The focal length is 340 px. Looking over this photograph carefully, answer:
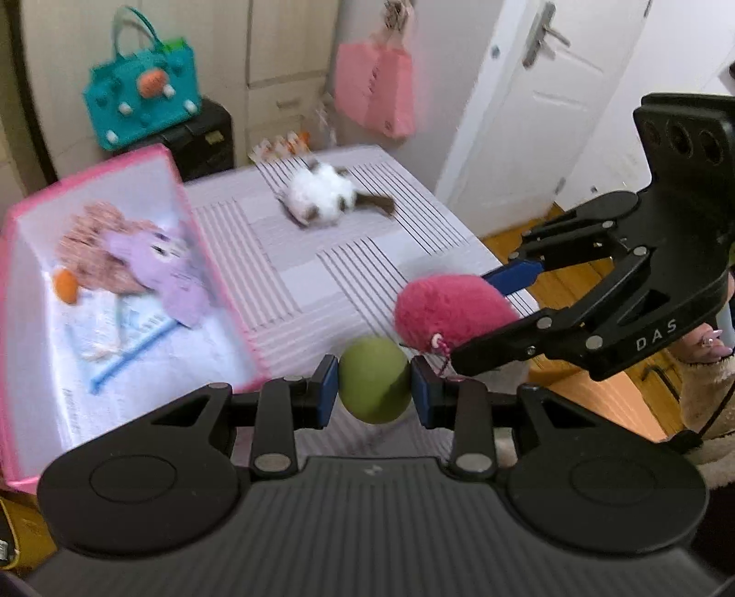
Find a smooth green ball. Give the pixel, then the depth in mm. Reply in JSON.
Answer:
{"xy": [375, 385], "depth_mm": 131}

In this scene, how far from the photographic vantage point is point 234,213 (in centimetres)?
39.6

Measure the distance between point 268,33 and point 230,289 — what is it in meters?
0.974

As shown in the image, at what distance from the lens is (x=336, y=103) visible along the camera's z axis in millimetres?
1039

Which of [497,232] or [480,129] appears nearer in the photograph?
[480,129]

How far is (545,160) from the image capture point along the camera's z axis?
3.958 ft

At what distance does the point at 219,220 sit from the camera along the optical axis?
384 mm

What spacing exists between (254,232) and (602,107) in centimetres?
154.4

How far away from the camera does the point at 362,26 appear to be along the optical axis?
902mm

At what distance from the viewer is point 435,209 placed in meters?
0.478

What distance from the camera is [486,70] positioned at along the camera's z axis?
2.291ft

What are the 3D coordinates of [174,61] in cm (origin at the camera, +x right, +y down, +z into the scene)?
(-46.0, -52.5, 58.2)

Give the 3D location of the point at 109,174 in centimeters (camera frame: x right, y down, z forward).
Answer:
(-26.6, -11.2, 26.2)

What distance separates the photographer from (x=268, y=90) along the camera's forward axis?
3.359 ft

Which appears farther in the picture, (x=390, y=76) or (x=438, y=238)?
(x=390, y=76)

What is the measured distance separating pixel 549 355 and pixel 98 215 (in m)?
0.364

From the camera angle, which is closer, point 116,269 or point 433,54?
point 116,269

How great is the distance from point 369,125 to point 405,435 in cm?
93.7
